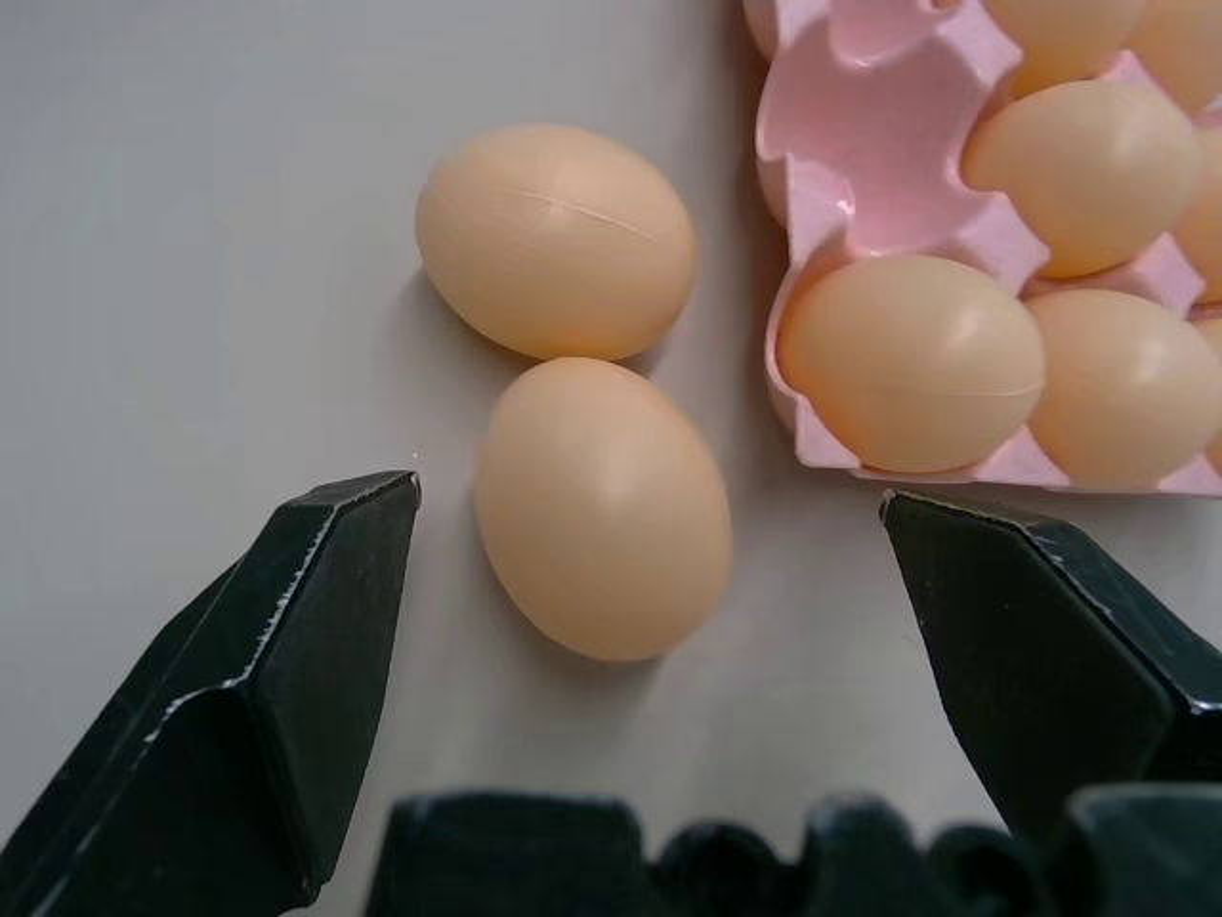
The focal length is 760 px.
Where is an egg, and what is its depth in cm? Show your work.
Pixel: (600, 488)
Edge pixels: (495, 407), (706, 617)
Apparent size = sqrt((706 - 495)^2 + (617 - 407)^2) = 298 px
True size ≈ 4.5 cm
Distance from the camera = focal length * true size / apparent size = 760 * 4.5 / 298 = 11.5 cm
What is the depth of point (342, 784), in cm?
7.1
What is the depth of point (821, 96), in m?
0.158
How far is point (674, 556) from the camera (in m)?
0.106
